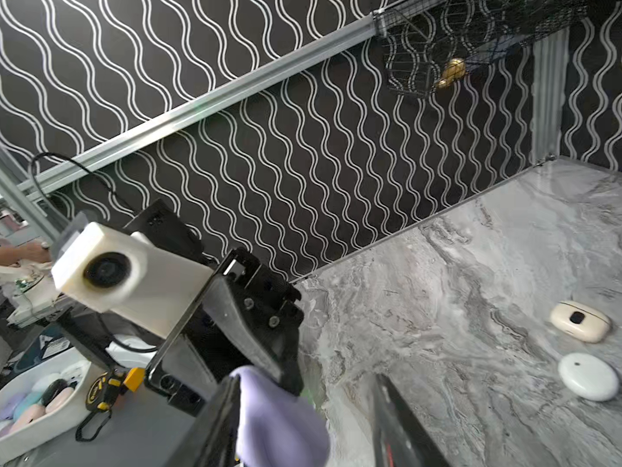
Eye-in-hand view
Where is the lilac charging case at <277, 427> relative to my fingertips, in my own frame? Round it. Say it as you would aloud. left by one centimetre, down by two centimetres, forward by zero centimetres
